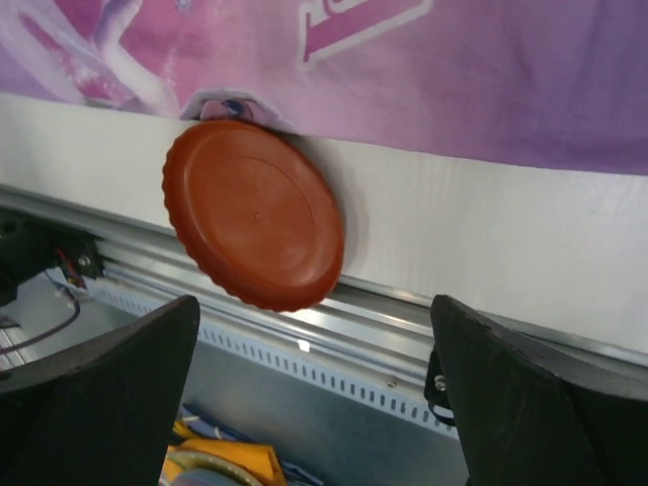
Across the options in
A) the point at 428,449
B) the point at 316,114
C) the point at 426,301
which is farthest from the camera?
the point at 428,449

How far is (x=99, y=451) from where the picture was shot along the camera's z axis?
81 millimetres

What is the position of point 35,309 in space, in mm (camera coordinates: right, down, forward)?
(-509, 111, 693)

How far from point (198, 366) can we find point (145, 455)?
449mm

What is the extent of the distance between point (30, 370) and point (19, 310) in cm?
83.5

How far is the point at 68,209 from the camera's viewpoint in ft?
1.544

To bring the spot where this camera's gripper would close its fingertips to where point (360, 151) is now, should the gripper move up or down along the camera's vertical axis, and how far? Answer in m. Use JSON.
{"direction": "up", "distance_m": 0.083}

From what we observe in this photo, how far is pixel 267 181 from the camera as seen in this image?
0.312 meters

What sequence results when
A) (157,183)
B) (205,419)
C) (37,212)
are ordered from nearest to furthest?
(157,183) < (37,212) < (205,419)

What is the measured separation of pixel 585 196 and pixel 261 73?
209 millimetres

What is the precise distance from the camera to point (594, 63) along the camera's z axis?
0.183 m

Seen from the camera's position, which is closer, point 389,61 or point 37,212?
point 389,61

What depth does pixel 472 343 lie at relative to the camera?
110mm

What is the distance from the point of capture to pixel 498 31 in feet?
0.634

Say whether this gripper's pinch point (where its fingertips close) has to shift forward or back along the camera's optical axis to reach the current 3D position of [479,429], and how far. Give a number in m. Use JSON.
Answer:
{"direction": "back", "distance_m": 0.044}

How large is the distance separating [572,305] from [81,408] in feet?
0.906

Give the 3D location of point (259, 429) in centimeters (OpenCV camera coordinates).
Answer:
(-8.7, 24.9, 53.5)

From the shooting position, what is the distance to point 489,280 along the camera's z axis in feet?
0.897

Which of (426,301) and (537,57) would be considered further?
(426,301)

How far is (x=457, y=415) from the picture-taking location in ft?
0.401

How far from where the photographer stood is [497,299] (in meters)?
0.278

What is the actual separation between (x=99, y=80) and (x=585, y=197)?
1.191 feet

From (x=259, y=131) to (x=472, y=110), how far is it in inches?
5.57

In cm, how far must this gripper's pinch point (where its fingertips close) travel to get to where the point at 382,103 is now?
14.3

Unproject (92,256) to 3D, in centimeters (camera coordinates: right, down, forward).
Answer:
(-28.2, 1.3, 48.0)

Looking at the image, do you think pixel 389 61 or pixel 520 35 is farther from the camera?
pixel 389 61

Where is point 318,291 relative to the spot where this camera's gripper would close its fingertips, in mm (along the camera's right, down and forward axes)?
(-1, 17, 182)
